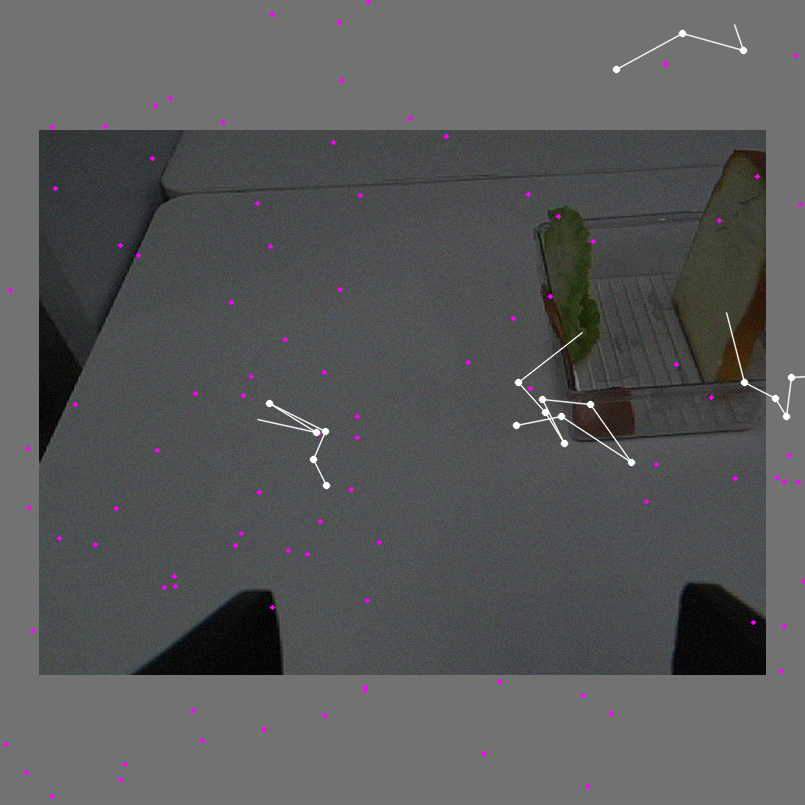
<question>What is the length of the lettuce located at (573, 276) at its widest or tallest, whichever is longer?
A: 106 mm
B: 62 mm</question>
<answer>A</answer>
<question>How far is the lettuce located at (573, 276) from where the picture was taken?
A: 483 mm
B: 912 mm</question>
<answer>A</answer>
